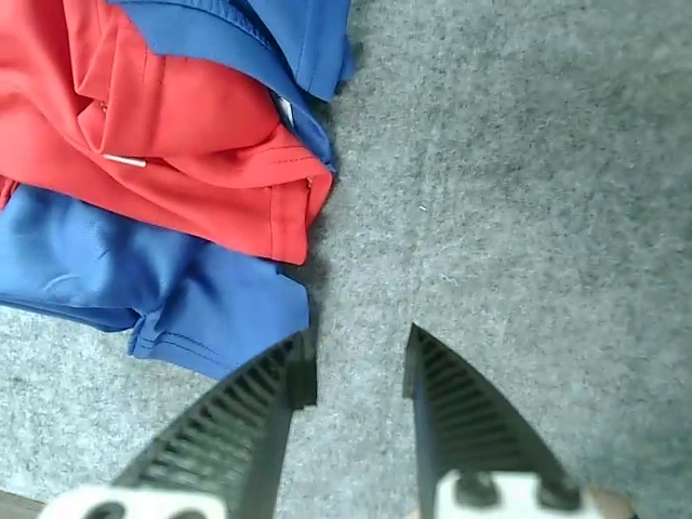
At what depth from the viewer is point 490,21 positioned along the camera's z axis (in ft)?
0.728

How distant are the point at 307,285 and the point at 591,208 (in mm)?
143

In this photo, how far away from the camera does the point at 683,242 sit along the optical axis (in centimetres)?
22.5

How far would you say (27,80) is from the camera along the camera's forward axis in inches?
7.66

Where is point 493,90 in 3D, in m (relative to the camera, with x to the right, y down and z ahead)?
(0.069, -0.079, 0.227)

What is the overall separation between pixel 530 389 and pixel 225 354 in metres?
0.160

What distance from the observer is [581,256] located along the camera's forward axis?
23.3cm

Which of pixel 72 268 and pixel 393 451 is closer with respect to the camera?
pixel 72 268

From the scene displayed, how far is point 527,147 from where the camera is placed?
22.9 cm

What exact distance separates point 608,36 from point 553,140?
0.049 metres

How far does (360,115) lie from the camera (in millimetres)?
239

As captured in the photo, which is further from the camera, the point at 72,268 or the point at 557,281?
the point at 557,281

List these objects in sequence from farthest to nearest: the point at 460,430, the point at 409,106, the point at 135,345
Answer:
the point at 135,345 > the point at 409,106 > the point at 460,430

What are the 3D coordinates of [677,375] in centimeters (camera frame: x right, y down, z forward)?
(16.0, 5.5, 23.4)

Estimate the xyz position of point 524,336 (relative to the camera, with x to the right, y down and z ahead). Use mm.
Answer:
(89, 37, 242)

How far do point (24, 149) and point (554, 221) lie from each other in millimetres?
234

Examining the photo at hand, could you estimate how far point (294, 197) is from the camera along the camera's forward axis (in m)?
0.232

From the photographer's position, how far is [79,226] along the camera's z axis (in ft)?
0.704

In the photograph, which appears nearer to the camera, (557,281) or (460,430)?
(460,430)

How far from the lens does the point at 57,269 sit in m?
0.207

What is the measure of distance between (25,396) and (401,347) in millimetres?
231

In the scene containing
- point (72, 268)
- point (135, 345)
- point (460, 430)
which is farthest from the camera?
point (135, 345)

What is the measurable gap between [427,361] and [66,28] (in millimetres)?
188
